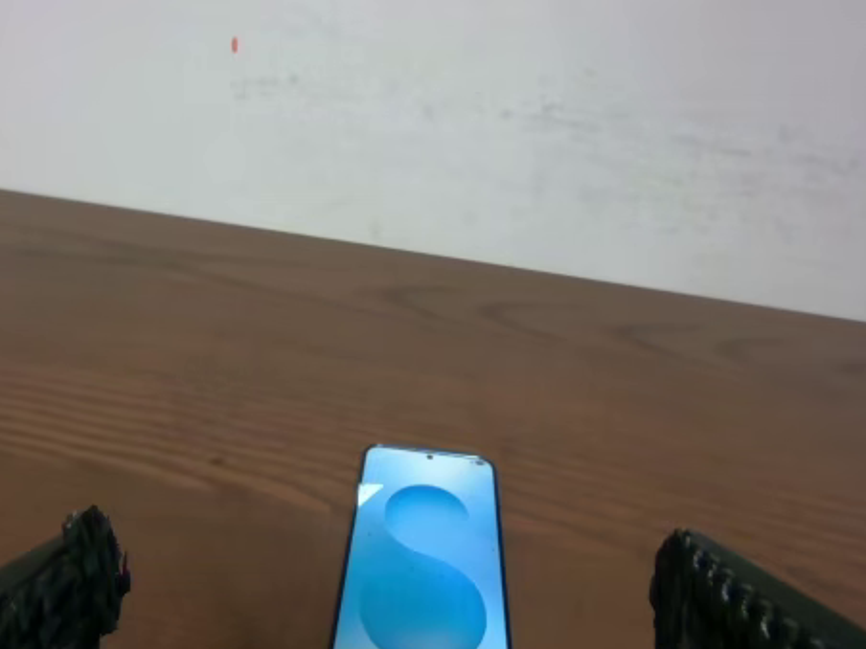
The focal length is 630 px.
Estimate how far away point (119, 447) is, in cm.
34.4
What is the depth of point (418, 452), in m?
0.35
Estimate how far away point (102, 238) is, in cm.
56.7
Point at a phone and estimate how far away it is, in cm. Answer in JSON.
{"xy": [418, 632], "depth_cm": 25.9}
